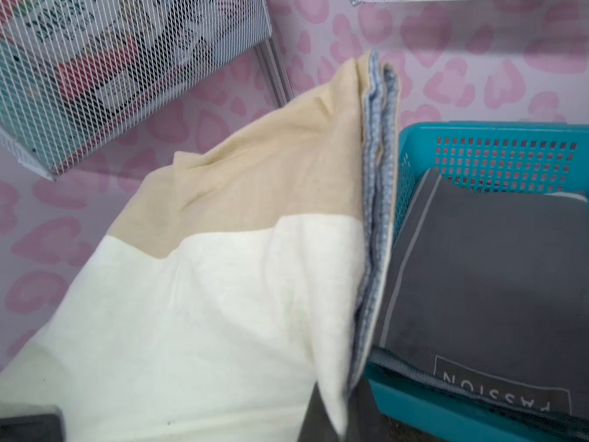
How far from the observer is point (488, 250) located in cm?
32.8

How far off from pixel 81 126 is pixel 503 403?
0.47 metres

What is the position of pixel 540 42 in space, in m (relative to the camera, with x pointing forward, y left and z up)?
(0.333, -0.305, 0.206)

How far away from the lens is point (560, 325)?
0.24m

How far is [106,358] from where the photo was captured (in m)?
0.16

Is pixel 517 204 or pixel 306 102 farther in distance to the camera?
pixel 517 204

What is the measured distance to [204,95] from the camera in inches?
21.23

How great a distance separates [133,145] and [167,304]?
389 millimetres

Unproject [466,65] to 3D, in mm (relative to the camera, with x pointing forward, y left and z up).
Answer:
(400, -248, 208)

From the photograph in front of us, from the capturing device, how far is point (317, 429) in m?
0.07

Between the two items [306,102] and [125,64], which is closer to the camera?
[306,102]

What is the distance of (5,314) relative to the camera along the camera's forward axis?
0.42 meters

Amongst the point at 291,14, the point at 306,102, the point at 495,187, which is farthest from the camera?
the point at 291,14

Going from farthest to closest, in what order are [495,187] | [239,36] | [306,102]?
[239,36]
[495,187]
[306,102]

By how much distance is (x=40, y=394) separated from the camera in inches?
5.83

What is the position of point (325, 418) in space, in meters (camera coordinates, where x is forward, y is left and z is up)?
(0.073, -0.008, -0.046)

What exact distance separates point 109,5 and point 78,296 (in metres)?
0.31

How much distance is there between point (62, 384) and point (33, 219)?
348mm

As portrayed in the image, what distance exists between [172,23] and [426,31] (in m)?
0.34

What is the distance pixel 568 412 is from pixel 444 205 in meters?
0.24

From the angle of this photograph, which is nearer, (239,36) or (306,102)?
(306,102)

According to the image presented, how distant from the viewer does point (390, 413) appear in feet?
0.66

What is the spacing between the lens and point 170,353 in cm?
14.8
